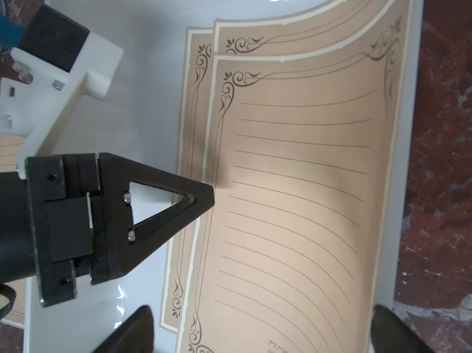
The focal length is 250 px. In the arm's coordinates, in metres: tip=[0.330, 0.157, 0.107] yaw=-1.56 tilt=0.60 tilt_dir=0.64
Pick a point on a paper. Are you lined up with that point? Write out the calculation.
Paper: pixel (272, 333)
Where the gripper would land, going straight down: (311, 249)
Error right in the picture ≈ -0.029 m
Error up in the picture ≈ -0.064 m
Picture right, in the arm's axes = (cos(yaw), sin(yaw)) = (cos(-1.56), sin(-1.56)) = (0.011, -1.000)
Picture up, in the arm's axes = (-sin(yaw), cos(yaw)) = (1.000, 0.011)
Move = error right * picture right + error up * picture up = -0.029 * (0.011, -1.000) + (-0.064) * (1.000, 0.011) = (-0.064, 0.028) m
Goal = tip + move = (0.330, 0.157) + (-0.064, 0.028) = (0.266, 0.185) m
Length of the move = sqrt((-0.064)^2 + 0.028^2) = 0.070 m
Lined up (within 0.02 m)? 0.070 >= 0.02, so no
